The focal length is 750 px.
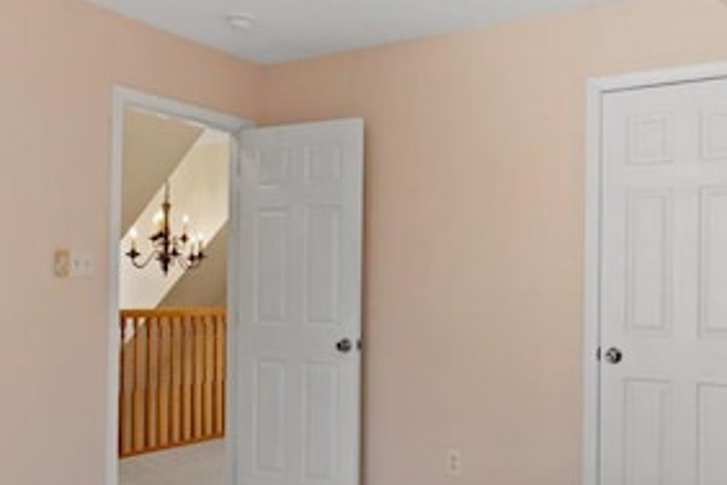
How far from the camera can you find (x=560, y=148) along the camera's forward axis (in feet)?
10.9

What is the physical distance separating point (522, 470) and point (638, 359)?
2.49 ft

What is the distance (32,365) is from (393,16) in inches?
87.2

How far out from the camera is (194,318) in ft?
20.2

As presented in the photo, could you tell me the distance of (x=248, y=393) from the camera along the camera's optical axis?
13.8 ft

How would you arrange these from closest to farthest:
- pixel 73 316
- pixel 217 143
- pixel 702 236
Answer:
pixel 702 236 → pixel 73 316 → pixel 217 143

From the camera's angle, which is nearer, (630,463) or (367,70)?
(630,463)

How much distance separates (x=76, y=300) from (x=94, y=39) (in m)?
1.19

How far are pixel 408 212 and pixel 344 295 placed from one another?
540 millimetres

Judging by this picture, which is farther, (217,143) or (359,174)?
(217,143)

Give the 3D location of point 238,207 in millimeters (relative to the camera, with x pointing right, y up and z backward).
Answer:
(-678, 186, -4346)

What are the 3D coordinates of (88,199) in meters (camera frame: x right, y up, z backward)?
(-1.23, 0.18, -3.59)

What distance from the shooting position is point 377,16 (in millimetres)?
3530

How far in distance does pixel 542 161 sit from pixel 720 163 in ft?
2.55

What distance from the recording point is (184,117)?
4018 millimetres

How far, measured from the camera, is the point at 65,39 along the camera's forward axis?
138 inches

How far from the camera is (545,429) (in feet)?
10.8

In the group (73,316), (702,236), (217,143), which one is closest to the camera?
(702,236)

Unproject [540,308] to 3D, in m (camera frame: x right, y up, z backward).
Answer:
(0.82, -0.31, -3.34)

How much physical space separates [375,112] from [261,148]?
700 millimetres

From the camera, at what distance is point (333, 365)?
12.7ft

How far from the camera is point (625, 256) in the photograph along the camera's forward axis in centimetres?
311
